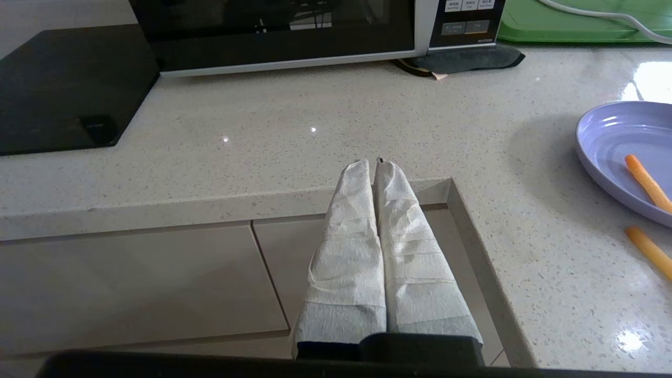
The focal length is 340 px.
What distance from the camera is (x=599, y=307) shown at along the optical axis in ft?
0.761

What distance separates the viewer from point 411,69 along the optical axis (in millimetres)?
483

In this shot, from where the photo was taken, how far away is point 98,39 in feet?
1.890

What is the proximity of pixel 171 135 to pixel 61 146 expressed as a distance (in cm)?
12.0

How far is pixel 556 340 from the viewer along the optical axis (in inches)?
8.60

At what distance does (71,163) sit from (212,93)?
18.5 cm

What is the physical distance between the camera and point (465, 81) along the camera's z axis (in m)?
0.457

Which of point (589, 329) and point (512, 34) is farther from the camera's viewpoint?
point (512, 34)

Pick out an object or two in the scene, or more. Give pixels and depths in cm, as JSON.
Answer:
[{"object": "lavender plate", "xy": [620, 142], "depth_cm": 35.2}]

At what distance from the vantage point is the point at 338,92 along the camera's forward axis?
0.461 metres

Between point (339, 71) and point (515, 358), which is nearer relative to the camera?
point (515, 358)

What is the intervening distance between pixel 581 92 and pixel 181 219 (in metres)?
0.487

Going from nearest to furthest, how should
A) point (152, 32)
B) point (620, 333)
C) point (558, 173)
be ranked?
point (620, 333)
point (558, 173)
point (152, 32)

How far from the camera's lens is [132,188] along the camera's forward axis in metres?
0.339

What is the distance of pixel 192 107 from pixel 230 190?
16.8cm

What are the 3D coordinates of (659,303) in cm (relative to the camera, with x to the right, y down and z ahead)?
(22.6, 7.9, 23.2)

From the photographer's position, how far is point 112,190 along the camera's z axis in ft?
1.112

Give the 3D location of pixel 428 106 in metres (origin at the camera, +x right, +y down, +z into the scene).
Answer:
(0.115, -0.104, 0.419)
